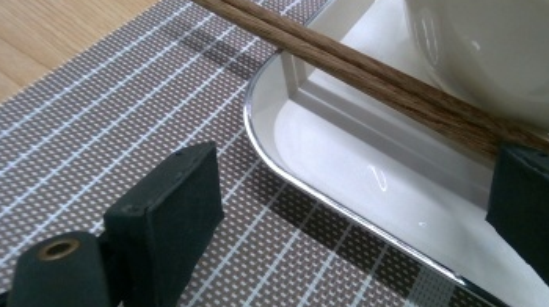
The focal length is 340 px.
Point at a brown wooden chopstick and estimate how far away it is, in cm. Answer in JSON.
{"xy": [480, 130], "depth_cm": 10.6}
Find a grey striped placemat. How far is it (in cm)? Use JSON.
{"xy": [295, 270], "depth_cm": 10.1}
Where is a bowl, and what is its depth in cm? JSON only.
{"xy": [540, 50], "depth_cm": 7.8}
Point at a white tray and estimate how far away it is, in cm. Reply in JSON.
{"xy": [377, 165], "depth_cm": 12.0}
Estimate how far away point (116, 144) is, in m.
0.117
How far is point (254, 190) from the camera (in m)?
0.113
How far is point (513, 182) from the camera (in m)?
0.081
